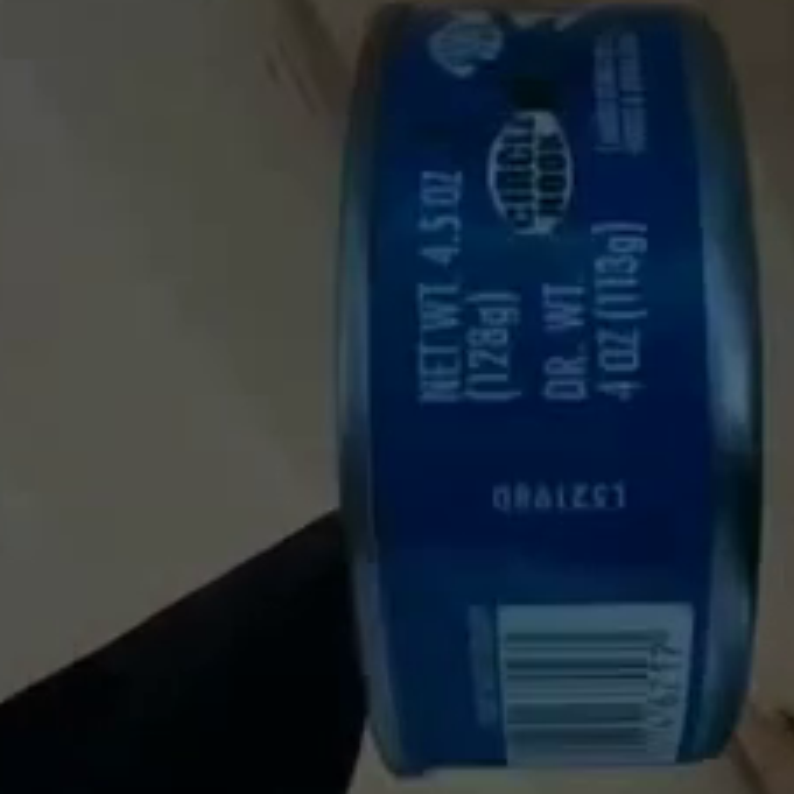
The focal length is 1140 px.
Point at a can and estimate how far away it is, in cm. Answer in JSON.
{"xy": [543, 246], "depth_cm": 8.8}
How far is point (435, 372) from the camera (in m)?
0.087
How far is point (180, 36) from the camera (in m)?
0.156
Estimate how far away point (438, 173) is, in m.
0.090
